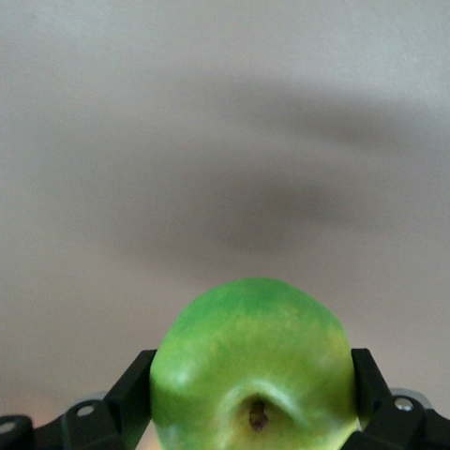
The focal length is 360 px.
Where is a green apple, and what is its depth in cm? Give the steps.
Location: (253, 370)
Endpoints: (152, 364), (352, 364)
Apparent size = 352 - 152 = 200 px
Real size: about 7.3 cm
Depth = focal length * real size / apparent size = 360 * 7.3 / 200 = 13.1 cm
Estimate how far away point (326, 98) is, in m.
0.346
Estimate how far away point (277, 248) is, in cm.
41.2
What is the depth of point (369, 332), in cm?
42.2
